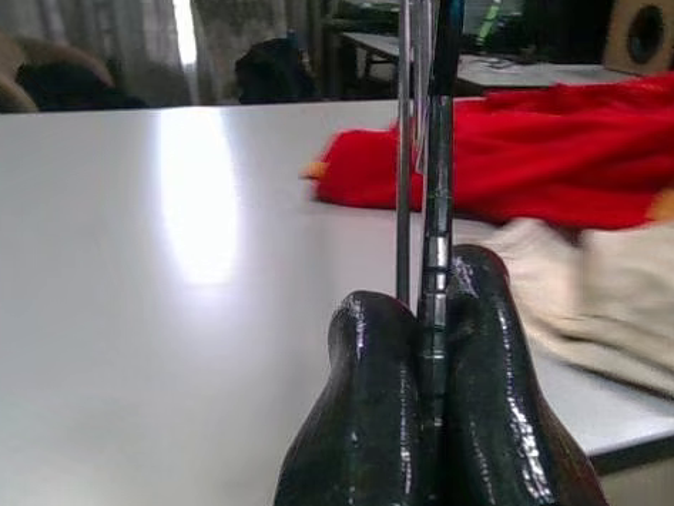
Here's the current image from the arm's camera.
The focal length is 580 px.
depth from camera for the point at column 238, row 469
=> 19.7 cm.
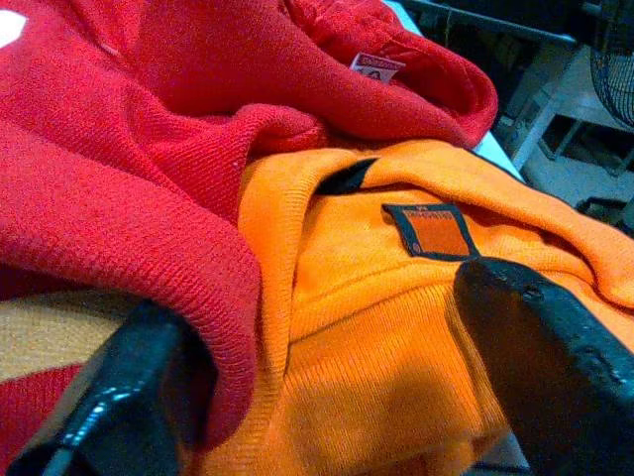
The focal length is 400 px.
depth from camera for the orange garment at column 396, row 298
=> 10.7 cm.
